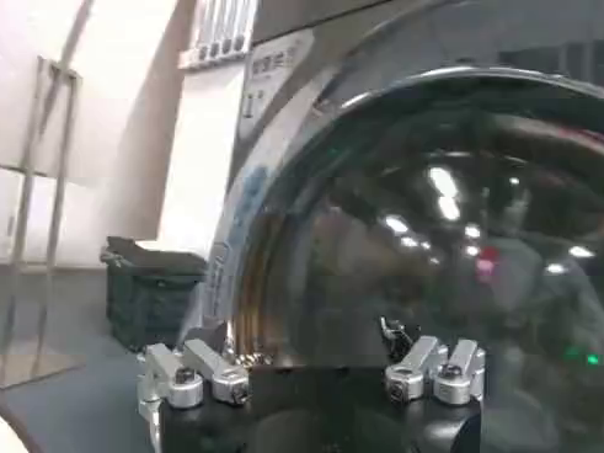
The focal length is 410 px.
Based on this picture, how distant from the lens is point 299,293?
0.481m

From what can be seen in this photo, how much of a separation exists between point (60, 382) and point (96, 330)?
0.533m

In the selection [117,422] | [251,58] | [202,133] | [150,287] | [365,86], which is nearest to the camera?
[365,86]

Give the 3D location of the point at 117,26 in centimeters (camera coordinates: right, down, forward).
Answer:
(-64.9, -70.1, 141.1)

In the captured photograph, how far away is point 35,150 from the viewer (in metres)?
1.286

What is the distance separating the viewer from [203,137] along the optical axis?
6.593 feet

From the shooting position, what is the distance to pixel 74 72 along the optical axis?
133.0 centimetres

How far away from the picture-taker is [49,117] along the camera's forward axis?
1304mm

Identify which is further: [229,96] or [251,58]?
[229,96]

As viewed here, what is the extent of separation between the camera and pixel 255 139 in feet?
1.746

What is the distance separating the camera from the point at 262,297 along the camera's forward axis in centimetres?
48.9

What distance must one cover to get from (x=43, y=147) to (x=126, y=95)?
0.350 metres

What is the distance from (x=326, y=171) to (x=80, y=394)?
3.792 ft

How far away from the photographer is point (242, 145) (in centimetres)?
55.2

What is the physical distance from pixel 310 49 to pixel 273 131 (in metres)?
0.110

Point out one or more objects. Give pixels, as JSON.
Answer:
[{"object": "door glass", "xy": [480, 220]}]

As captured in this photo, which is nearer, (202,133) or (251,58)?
(251,58)

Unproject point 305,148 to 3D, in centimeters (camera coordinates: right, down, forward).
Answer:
(0.3, -8.1, 43.0)
